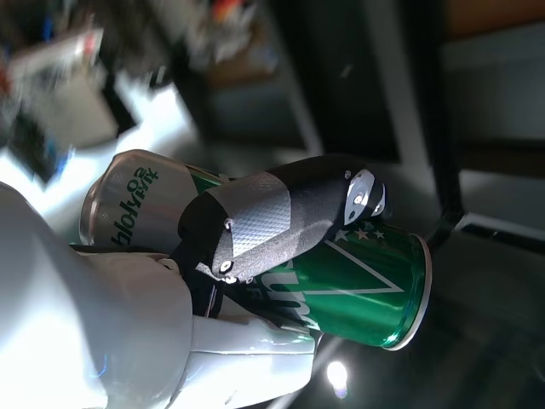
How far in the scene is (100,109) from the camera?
1.668 m

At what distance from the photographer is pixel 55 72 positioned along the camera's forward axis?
5.336ft

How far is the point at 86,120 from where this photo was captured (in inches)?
67.04

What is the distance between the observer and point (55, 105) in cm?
169.6

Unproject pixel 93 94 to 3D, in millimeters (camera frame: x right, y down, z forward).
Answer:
(-901, -557, 1643)

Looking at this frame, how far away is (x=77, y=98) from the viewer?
1.663 m

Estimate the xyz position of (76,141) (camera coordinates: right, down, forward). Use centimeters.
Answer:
(-105.4, -34.3, 175.8)

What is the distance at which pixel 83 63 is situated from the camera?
5.348 feet

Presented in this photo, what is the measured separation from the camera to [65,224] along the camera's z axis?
4902 mm

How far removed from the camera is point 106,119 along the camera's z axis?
168.3cm

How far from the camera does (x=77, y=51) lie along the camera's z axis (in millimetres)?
1604
